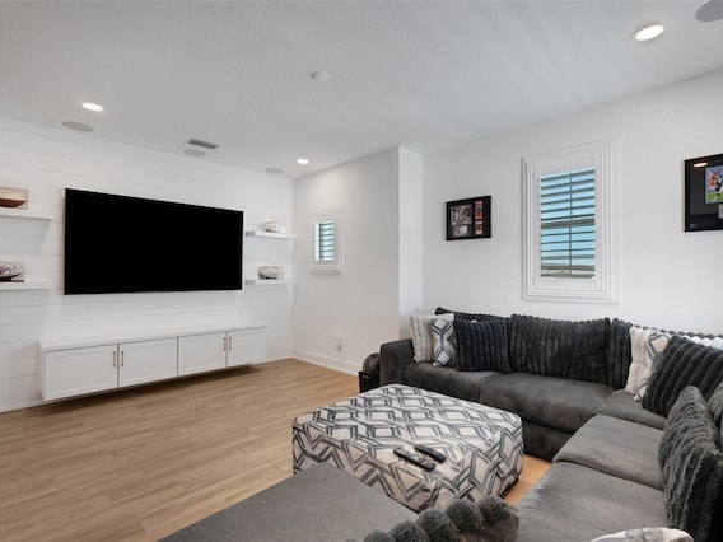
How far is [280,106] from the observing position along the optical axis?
3112 millimetres

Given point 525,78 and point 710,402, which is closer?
point 710,402

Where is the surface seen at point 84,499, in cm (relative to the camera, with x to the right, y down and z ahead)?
(-152, 126, 206)

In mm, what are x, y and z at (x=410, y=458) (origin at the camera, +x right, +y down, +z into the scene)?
(216, 822, 1613)

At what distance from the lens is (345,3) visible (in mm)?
1940

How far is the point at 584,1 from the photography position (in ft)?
6.26

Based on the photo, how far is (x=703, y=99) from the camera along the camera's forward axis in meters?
2.57

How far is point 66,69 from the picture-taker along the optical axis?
101 inches

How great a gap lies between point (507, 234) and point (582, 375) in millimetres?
1432

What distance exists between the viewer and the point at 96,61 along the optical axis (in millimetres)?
2476

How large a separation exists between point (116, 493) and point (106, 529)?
1.08ft

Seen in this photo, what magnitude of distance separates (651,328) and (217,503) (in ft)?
9.73

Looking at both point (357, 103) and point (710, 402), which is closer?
point (710, 402)

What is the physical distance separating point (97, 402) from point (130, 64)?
305 centimetres

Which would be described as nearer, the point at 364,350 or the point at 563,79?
the point at 563,79

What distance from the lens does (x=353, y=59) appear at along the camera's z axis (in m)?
2.42

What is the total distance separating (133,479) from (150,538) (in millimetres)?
634

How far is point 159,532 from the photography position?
179cm

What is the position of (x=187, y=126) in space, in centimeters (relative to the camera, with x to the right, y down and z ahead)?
(-165, -138, 355)

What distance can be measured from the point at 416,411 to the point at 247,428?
1545mm

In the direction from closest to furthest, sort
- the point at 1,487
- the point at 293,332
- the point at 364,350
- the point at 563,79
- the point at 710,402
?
1. the point at 710,402
2. the point at 1,487
3. the point at 563,79
4. the point at 364,350
5. the point at 293,332

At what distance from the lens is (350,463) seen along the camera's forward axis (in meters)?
1.74

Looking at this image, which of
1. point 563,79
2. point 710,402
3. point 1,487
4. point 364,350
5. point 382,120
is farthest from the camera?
point 364,350
